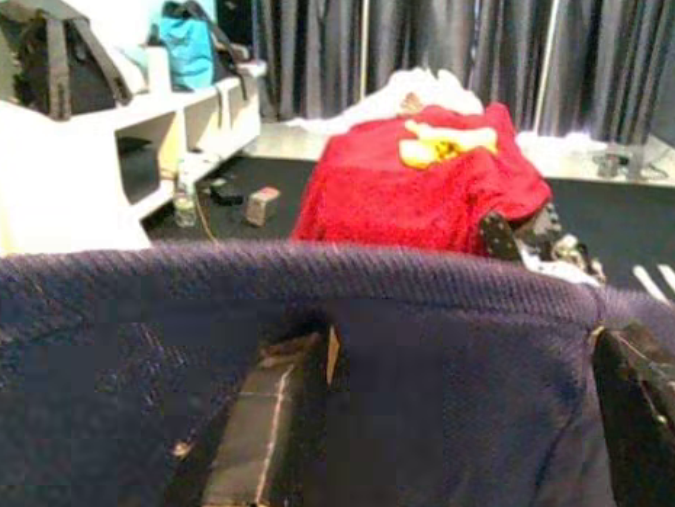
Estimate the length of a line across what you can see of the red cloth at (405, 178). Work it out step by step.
Physical span ≈ 52.5 cm
Edges: (312, 178), (540, 178)
Span in the image = 540 − 312 = 228 px
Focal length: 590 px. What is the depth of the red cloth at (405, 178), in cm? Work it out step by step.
Distance from the camera = focal length × physical span ÷ span in the image = 590 × 52.5 ÷ 228 = 135.9 cm
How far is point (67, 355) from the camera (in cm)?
9.0
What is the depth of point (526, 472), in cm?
12.1
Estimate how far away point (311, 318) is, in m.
0.099
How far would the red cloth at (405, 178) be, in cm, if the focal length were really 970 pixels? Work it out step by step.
Distance from the camera = focal length × physical span ÷ span in the image = 970 × 52.5 ÷ 228 = 223.4 cm
